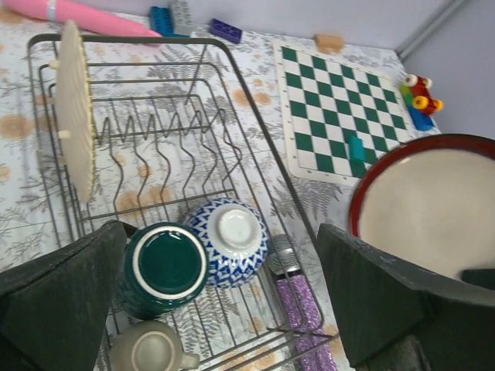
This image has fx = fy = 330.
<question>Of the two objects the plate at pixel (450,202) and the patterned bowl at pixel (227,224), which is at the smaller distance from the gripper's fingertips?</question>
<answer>The patterned bowl</answer>
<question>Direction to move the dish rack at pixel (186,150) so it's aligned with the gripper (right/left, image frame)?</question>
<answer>Right</answer>
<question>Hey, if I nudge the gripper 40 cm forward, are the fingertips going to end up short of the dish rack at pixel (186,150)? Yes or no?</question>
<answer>No</answer>
